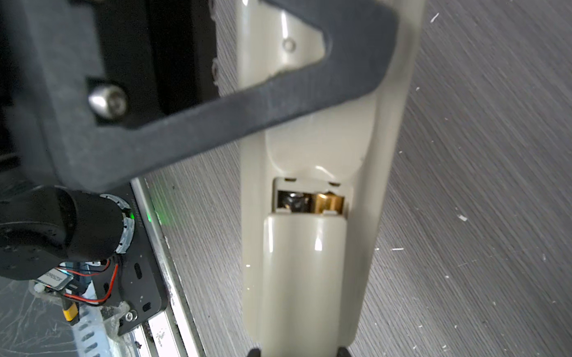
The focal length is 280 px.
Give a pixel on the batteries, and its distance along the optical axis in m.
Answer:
[329,203], 0.078 m

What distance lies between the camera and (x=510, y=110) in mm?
231

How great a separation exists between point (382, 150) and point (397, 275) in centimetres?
18.2

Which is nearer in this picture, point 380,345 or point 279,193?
point 279,193

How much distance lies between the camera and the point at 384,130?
0.250 feet

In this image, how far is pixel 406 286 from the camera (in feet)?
0.725

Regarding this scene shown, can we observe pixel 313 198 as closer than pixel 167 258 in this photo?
Yes

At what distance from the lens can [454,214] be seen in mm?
224

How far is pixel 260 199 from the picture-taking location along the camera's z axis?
0.259 ft

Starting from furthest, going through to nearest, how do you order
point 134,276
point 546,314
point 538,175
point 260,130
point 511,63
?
point 134,276 > point 511,63 > point 538,175 > point 546,314 > point 260,130

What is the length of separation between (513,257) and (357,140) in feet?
0.718

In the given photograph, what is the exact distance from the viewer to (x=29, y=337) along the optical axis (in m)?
0.306

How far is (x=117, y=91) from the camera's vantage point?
0.061m

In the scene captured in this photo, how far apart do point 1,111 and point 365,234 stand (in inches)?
3.63

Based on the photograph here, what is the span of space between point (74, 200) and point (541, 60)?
1.360 feet

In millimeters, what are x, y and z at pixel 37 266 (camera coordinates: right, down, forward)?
(-189, 63, 214)

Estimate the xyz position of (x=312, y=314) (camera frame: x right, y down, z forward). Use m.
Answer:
(0.008, 0.037, 0.077)

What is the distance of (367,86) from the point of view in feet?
0.205
